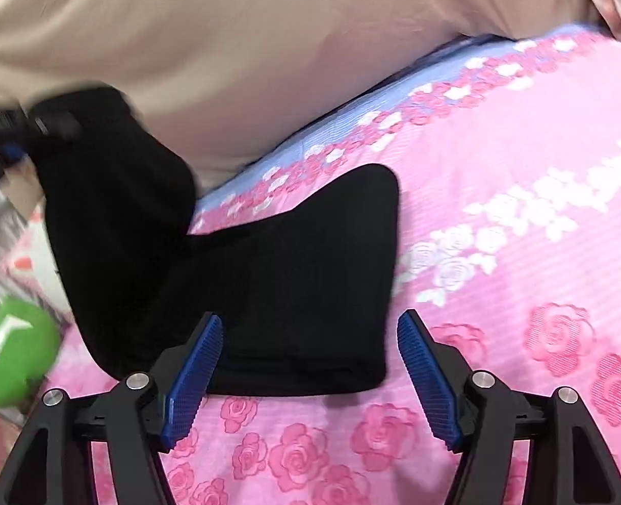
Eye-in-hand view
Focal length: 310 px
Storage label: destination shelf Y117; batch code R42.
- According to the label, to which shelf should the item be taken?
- Y117
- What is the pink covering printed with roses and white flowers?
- A bedsheet
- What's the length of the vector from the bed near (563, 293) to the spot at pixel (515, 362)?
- 0.047 m
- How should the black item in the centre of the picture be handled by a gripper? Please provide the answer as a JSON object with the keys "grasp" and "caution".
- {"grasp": "Pinch the fabric at an edge or corner and move it slowly", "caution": "Avoid catching the covering underneath or disturbing the existing folds"}
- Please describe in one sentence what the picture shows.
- A black fabric garment, partly folded and with one end raised, lies on a bed covered with a pink floral sheet, with two blue-padded gripper fingers in the foreground.
